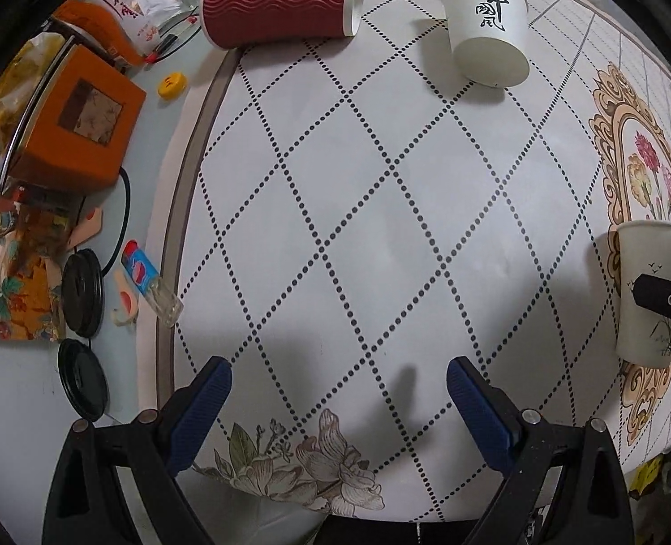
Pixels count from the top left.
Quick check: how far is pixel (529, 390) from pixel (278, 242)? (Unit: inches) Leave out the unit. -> 7.0
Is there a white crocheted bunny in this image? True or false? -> false
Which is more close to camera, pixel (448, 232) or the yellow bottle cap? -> pixel (448, 232)
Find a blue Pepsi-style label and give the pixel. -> (139, 268)
